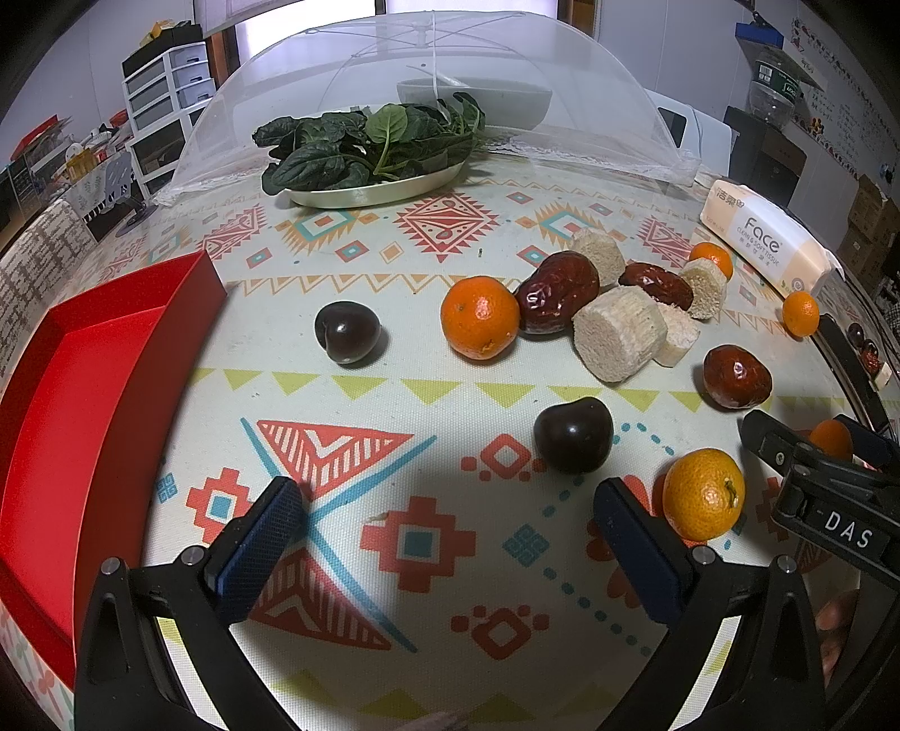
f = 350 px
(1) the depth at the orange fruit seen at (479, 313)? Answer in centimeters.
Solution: ~12.6 cm.
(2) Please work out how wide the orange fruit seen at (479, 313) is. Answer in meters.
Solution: ~0.031 m.
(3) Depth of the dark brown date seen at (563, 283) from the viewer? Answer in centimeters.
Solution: ~13.8 cm.
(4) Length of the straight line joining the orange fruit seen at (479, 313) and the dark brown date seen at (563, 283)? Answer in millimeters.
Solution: ~43 mm.
